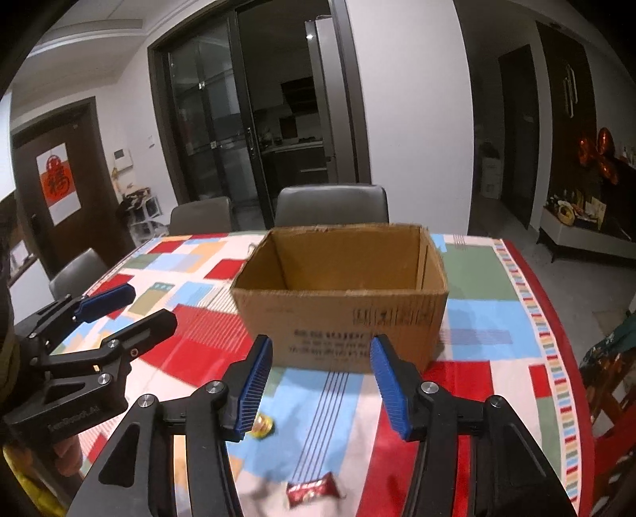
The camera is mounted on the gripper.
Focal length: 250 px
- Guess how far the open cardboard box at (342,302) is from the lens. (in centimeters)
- Around 23.2cm.
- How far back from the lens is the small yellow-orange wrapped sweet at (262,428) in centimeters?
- Around 24.9cm.
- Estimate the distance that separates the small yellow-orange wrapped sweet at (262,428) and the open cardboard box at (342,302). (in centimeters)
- Around 18.4cm.
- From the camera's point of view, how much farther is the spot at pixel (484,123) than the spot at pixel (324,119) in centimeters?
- Around 91.4cm.
